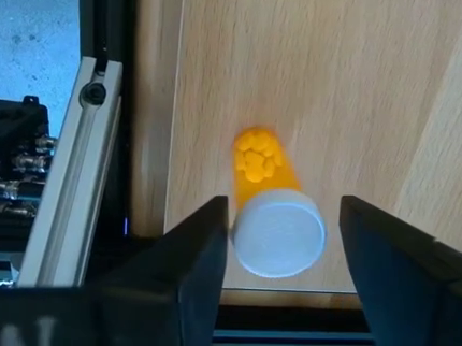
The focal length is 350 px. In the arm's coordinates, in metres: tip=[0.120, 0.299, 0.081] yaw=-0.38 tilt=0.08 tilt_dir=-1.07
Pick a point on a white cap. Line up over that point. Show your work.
White cap: at (279, 234)
Spot straight below the gripper: (291, 209)
Offset right in the picture ~ -0.005 m
Offset up in the picture ~ -0.001 m
Picture right, in the arm's axes = (cos(yaw), sin(yaw)) = (cos(-0.38), sin(-0.38)) = (0.929, -0.371)
Picture up, in the arm's axes = (-sin(yaw), cos(yaw)) = (0.371, 0.929)
Move = offset right * picture right + offset up * picture up = -0.005 * (0.929, -0.371) + (-0.001) * (0.371, 0.929) = (-0.005, 0.001) m
Target = tip + move = (0.120, 0.299) + (-0.005, 0.001) = (0.115, 0.300) m
Distance to move = sqrt((-0.005)**2 + 0.001**2) = 0.005 m
Lined up before moving (within 0.02 m)? 0.005 < 0.02, so yes
